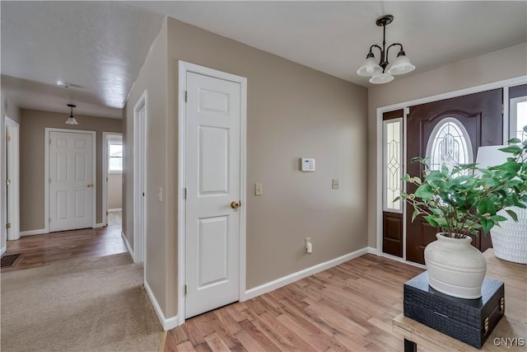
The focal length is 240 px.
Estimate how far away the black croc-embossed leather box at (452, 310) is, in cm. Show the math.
Edge pixels: (403, 310), (504, 310)
Actual span ~ 35.7 cm
Span in the image = 504 - 403 = 101 px
Depth = focal length * actual span / span in the image = 240 * 35.7 / 101 = 84.8 cm
